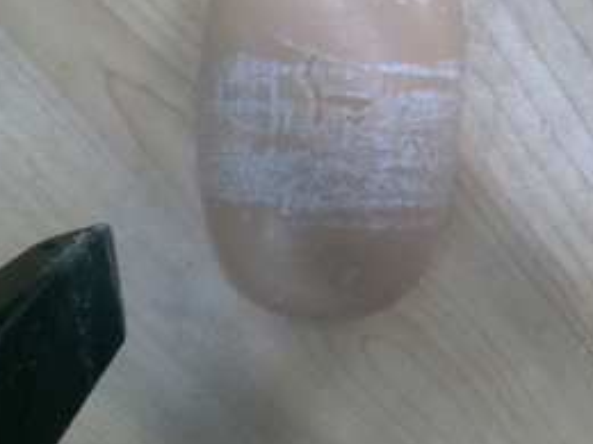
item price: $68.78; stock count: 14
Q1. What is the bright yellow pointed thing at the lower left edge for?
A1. It's not yellow; it's black, and probably a gripper finger.

Q2. Tell me: the point located at (334, 124) or the point at (165, 126), which is nearer the camera?
A2. point located at (334, 124)

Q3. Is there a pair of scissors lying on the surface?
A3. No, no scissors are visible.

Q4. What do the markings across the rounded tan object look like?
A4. Rough, whitish scratchy streaks

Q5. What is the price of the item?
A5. $68.78

Q6. How far are the point at (464, 144) and the point located at (334, 124) from each other in cm?
A6. 4.9

